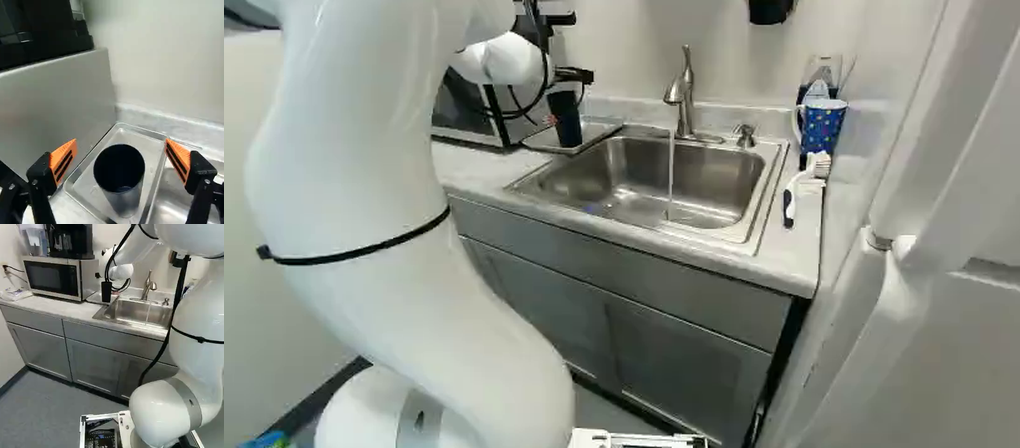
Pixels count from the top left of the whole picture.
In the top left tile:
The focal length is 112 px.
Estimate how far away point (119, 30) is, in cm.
36.2
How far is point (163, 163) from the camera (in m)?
0.337
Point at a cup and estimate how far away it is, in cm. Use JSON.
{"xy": [125, 201], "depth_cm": 17.9}
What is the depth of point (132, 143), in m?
0.439
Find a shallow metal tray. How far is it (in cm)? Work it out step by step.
Location: (84, 189)
Endpoints: (82, 162), (158, 186)
Size in pixels = √((158 − 82)² + (186 − 162)²) = 80 px
Real size ≈ 23.8 cm
Depth = focal length × real size ÷ size in pixels = 112 × 23.8 ÷ 80 = 33.3 cm
